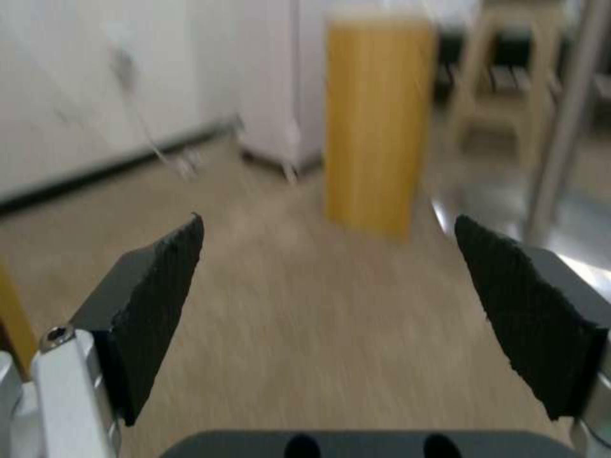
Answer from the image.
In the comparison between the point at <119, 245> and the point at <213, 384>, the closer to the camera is the point at <213, 384>.
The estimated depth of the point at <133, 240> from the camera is 76.1 cm.
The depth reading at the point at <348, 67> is 72.4 cm.
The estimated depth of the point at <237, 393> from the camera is 46.8 cm.
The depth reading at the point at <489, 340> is 51.7 cm.
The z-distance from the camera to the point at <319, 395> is 46.0 cm.
